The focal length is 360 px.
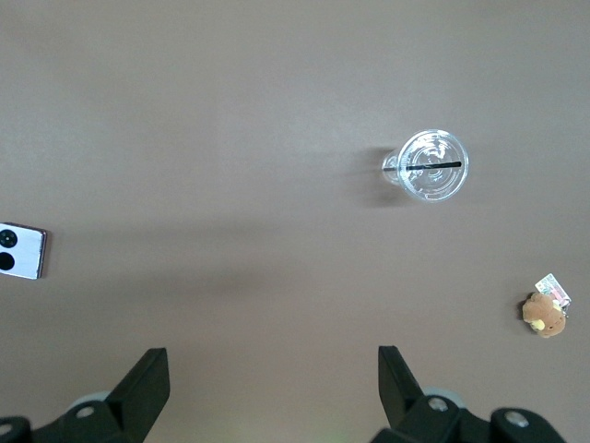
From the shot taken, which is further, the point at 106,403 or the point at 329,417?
the point at 329,417

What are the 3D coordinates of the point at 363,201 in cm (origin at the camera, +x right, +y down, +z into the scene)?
(11.5, -3.7, 61.7)

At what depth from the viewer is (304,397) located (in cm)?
66.4

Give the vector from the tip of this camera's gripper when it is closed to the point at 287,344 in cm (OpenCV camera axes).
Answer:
(-0.8, 16.2, 48.5)

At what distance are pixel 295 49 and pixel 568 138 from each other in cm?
49.2

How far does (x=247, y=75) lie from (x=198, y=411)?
60.7 cm

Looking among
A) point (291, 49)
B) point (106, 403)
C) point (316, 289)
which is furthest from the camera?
point (316, 289)

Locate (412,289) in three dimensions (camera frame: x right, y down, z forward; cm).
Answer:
(20.8, 11.9, 64.2)

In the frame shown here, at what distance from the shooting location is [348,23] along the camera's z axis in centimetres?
57.4

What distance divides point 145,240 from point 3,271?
24.3 cm

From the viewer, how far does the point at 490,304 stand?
65.0cm

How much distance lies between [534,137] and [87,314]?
2.759ft

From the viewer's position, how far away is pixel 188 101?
22.99 inches

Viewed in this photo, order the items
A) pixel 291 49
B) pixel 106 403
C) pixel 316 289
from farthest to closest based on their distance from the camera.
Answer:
pixel 316 289 > pixel 291 49 > pixel 106 403

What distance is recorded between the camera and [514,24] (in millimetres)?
582

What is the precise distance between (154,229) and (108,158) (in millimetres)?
140

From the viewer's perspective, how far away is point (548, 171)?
61.8 centimetres

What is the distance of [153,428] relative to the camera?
0.66m

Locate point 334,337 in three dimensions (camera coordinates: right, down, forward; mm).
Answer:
(67, 208, 649)

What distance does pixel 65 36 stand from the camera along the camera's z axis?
1.850 ft

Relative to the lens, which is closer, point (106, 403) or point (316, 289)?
point (106, 403)

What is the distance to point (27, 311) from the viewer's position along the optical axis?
0.62 meters

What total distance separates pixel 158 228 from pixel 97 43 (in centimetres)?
31.1

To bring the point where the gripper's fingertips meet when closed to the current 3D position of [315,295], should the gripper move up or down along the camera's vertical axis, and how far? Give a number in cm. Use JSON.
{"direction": "down", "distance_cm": 7.0}

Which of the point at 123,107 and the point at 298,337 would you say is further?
the point at 298,337

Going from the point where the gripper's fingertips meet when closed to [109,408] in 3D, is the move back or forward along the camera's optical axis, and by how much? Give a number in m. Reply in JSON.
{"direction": "back", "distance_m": 0.054}

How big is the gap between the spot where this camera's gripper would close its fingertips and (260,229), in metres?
0.46
